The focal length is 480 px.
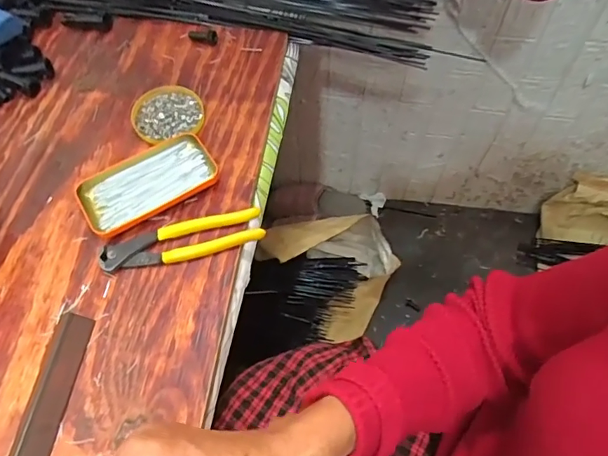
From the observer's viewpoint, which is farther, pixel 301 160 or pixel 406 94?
pixel 301 160

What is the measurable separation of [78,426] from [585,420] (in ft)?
1.285

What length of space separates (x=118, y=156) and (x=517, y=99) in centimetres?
85.7

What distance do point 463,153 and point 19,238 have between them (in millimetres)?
1020

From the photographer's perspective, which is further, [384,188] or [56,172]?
[384,188]

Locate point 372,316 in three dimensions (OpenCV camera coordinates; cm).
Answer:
(18.4, 23.5, 127.7)

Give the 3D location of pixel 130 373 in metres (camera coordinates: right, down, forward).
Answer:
(-0.160, 0.134, 0.443)

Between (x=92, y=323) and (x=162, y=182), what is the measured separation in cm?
16.8

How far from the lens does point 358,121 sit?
113.4 cm

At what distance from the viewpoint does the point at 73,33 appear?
66.8 cm

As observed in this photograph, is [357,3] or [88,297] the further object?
[357,3]

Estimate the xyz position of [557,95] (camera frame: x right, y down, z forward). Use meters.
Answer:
(0.547, -0.285, 1.028)

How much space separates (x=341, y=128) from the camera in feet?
3.819

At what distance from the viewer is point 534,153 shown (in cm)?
119.9

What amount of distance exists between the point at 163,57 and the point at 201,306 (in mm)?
362

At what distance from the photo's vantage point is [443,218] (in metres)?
1.423

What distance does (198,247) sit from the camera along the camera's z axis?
491 mm

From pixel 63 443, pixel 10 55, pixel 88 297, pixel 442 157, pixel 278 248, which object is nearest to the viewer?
pixel 63 443

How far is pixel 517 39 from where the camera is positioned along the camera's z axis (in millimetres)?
904

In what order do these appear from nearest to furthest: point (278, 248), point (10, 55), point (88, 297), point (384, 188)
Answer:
point (88, 297) → point (10, 55) → point (278, 248) → point (384, 188)

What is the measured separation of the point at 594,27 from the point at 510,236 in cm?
67.8

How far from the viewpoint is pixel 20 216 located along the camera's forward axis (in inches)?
20.64

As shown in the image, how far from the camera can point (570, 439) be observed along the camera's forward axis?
24.2cm
